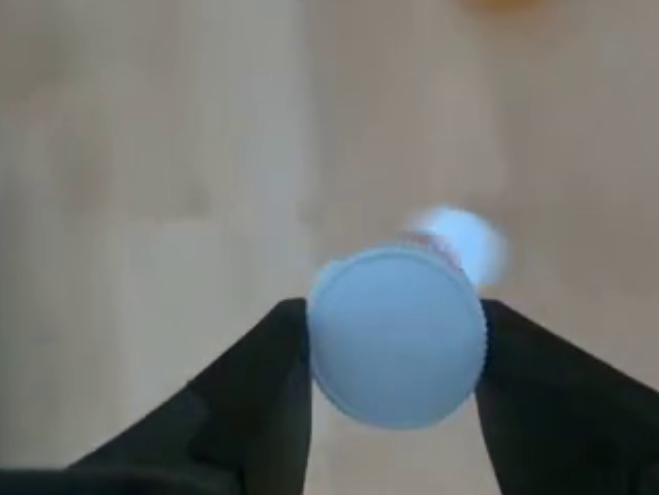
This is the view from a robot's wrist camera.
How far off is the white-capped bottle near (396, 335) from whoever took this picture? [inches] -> 4 inches.
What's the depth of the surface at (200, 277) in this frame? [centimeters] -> 29 centimeters.
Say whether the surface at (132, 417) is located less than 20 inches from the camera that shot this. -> Yes.
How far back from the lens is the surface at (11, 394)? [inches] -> 13 inches.
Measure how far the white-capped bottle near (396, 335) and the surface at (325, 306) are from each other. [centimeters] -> 1 centimeter.
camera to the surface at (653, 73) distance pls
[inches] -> 9 inches.
